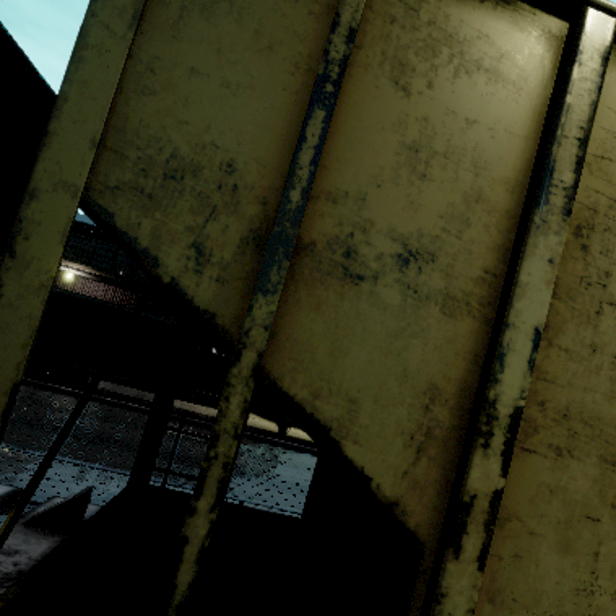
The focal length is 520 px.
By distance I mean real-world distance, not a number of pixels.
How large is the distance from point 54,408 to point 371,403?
18178 millimetres

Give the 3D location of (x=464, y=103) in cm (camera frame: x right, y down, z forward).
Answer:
(53, -67, 174)

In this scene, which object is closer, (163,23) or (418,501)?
(418,501)

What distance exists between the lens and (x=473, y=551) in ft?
4.89

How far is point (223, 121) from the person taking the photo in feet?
5.47

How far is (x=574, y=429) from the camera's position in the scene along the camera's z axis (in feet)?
5.38

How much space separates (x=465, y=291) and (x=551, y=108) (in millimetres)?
691

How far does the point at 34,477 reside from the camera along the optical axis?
86.2 inches

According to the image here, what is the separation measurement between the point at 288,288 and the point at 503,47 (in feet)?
3.61

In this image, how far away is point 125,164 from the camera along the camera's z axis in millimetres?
1627

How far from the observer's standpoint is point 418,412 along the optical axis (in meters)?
1.61

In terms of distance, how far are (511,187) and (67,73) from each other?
4.55ft

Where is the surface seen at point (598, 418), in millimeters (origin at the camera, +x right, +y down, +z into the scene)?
(997, 378, 1651)

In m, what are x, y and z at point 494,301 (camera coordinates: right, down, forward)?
(0.62, -0.02, 1.67)

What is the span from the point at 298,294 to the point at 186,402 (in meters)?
26.8

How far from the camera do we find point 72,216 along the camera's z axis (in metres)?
1.58

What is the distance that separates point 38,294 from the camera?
1552 mm

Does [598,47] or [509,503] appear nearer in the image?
[509,503]

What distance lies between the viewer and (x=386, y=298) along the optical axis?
164cm

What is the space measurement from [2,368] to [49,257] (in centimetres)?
33
